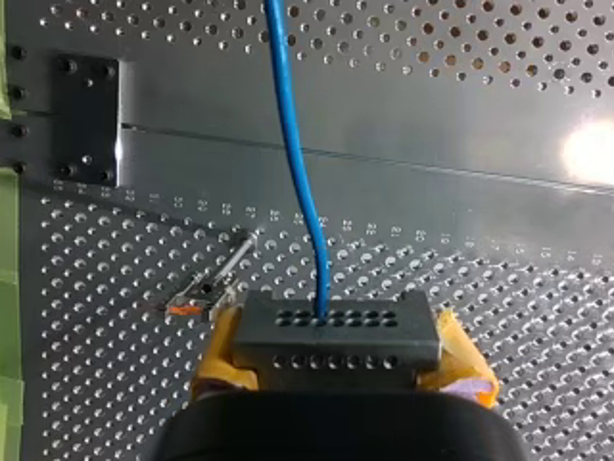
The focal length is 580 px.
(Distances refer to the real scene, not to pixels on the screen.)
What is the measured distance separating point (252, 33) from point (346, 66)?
0.245 feet

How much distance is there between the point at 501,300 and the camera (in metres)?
0.469

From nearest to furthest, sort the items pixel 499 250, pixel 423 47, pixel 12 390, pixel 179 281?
pixel 423 47, pixel 499 250, pixel 179 281, pixel 12 390

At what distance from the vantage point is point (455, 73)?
432mm

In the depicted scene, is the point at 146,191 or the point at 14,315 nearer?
the point at 146,191

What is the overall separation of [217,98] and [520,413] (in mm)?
366

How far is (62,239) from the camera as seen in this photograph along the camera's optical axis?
1.634ft

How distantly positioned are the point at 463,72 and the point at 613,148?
0.419 ft

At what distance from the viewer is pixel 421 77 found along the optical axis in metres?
0.436

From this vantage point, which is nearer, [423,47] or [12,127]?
[423,47]

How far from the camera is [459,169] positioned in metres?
0.449

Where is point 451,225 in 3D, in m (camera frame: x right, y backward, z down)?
(0.116, -0.460, -0.004)

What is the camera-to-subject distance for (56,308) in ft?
1.686

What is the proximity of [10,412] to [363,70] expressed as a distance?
1.448ft

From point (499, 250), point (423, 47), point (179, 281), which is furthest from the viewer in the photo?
point (179, 281)

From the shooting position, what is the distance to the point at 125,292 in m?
0.504

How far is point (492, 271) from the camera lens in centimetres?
46.5

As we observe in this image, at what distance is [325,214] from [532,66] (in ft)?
0.628

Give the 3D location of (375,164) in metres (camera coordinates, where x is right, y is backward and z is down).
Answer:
(0.054, -0.455, -0.052)

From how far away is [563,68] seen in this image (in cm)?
42.3

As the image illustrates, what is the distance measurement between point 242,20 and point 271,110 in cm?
6.8

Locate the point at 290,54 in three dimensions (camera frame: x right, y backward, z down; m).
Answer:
(-0.012, -0.443, -0.133)

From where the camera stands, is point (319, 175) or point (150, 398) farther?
point (150, 398)
